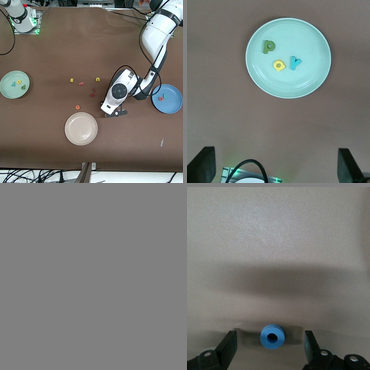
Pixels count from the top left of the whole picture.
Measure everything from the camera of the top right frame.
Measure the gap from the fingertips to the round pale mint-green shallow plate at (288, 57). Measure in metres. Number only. 0.354
